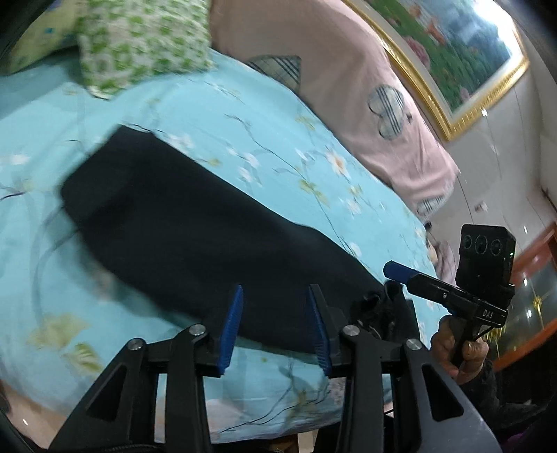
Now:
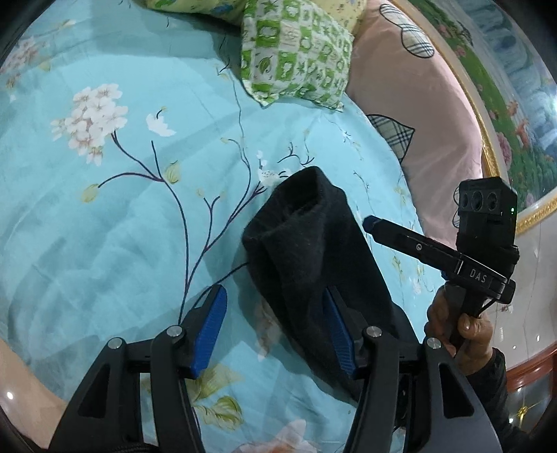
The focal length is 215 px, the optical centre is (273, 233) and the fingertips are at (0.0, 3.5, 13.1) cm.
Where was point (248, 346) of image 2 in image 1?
[87, 294]
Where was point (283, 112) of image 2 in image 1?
[130, 94]
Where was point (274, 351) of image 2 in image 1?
[113, 295]
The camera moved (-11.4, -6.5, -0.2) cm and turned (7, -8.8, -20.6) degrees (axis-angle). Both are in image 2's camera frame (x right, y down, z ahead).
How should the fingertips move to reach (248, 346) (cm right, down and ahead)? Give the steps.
Match in image 1: (87, 294)
Lens distortion: too large to triangulate
Depth ≈ 12.9 cm
Right of the camera ≈ -1.7 cm
Down from the camera ≈ 7.6 cm
Offset = (right, down, depth) − fingertips = (-1.7, 7.6, 12.9) − (0.0, 3.5, 13.1) = (-1.7, 4.1, -0.2) cm
Between the fingers? no
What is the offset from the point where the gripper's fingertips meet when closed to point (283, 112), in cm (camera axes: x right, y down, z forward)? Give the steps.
Match in image 1: (130, 94)
Lens distortion: too large to triangulate
Depth ≈ 27.6 cm
Right of the camera ≈ 1.4 cm
Down from the camera ≈ -17.7 cm
Offset = (right, down, depth) − fingertips = (1.4, -17.7, 27.6) − (0.0, 3.5, 13.1) = (1.4, -21.2, 14.5) cm
Between the fingers? no
